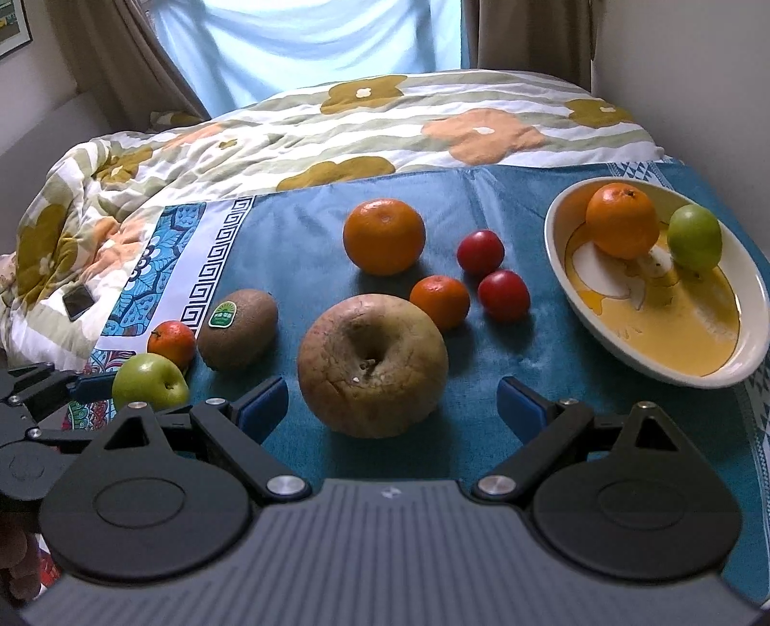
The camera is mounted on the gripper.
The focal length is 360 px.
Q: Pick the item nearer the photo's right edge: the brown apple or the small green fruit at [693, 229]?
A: The small green fruit
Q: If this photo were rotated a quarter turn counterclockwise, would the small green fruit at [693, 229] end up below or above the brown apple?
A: Above
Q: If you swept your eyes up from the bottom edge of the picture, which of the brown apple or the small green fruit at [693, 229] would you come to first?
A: The brown apple
